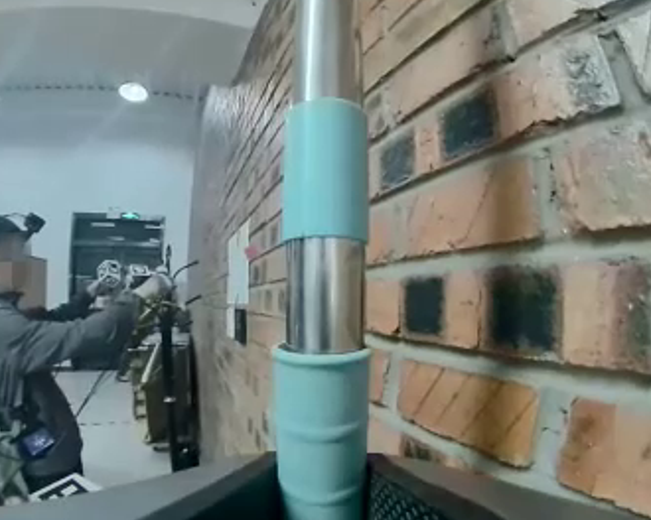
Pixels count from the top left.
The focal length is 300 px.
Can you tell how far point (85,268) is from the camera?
5023 mm
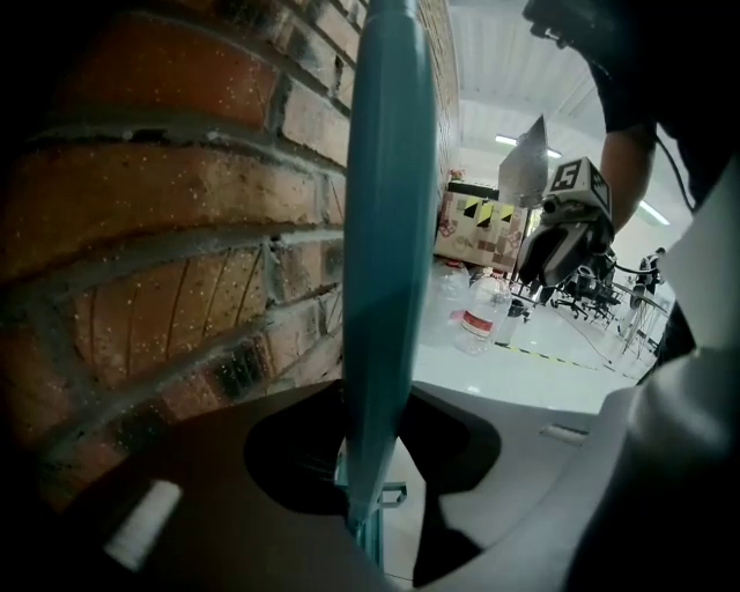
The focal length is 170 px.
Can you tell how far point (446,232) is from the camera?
771 mm
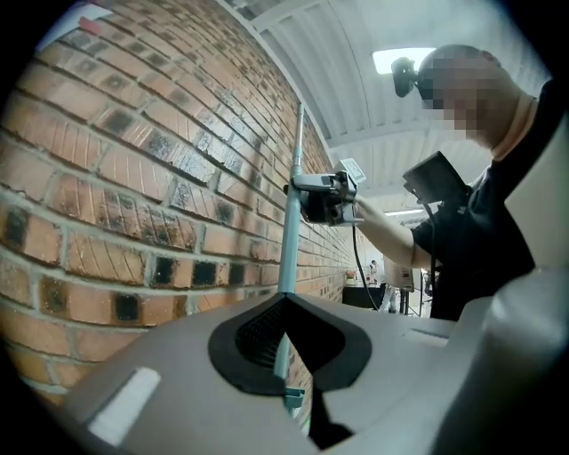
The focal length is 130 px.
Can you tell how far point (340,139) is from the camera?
1562 mm
